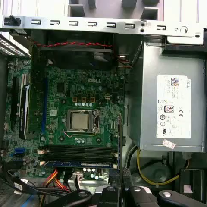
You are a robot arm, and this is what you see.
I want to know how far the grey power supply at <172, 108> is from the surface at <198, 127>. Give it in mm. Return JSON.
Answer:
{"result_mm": 39}
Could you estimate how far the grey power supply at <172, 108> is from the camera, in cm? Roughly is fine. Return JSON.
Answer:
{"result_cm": 21}
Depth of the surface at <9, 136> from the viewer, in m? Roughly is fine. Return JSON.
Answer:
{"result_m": 0.35}
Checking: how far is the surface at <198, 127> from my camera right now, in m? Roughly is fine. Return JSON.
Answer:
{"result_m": 0.21}
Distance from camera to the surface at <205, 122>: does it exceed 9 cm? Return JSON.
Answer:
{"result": true}
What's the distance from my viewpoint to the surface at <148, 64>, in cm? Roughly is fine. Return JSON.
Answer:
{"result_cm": 21}
